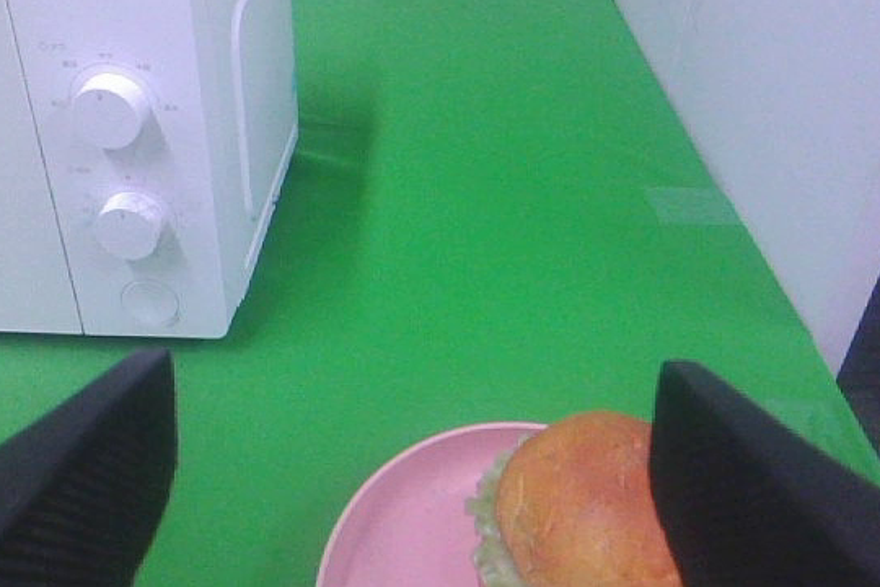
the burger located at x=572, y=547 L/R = Right.
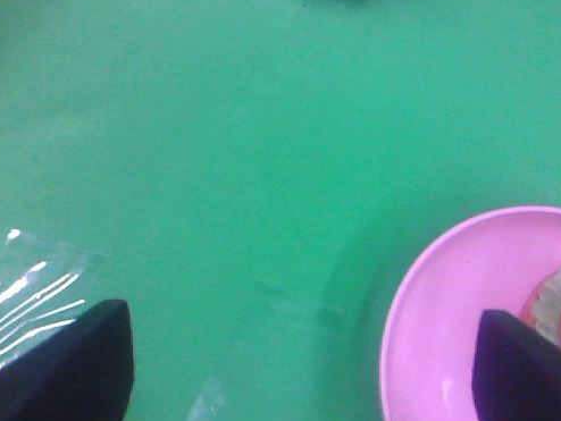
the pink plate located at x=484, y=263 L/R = Right.
